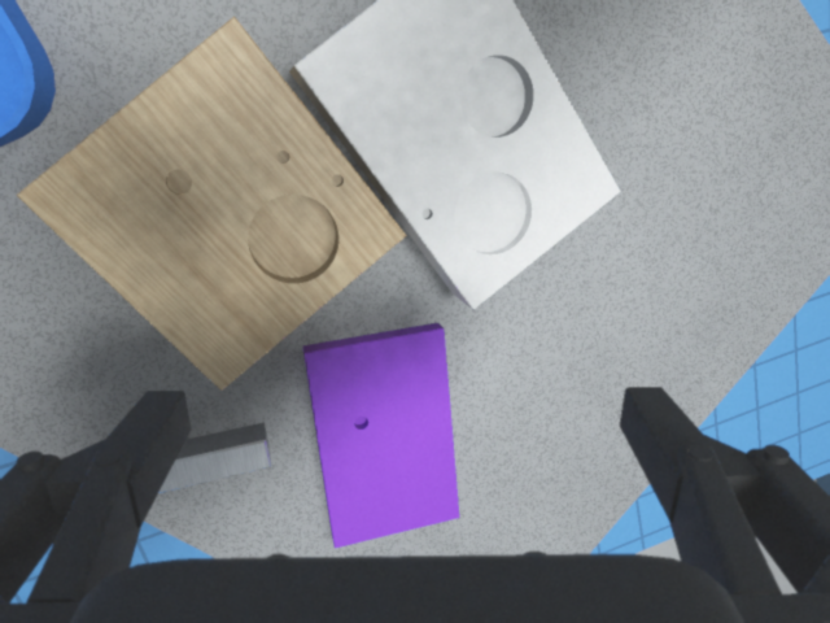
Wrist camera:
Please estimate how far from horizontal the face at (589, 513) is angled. 0°.
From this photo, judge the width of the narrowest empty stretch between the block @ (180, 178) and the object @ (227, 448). 32 millimeters.
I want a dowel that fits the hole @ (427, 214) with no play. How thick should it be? 4 millimeters.
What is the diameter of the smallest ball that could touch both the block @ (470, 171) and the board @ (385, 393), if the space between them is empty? 15 millimeters.
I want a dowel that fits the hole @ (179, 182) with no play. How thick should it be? 9 millimeters.
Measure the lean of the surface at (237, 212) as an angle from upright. 90°.
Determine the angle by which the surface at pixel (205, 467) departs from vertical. 90°.
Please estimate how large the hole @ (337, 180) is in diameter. 4 millimeters.
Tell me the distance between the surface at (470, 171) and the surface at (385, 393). 106 millimeters.
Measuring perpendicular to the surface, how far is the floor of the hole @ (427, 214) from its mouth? 4 millimeters.
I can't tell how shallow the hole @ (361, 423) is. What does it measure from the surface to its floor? 6 millimeters.
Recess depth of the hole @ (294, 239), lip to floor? 11 millimeters.
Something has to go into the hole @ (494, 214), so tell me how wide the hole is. 34 millimeters.
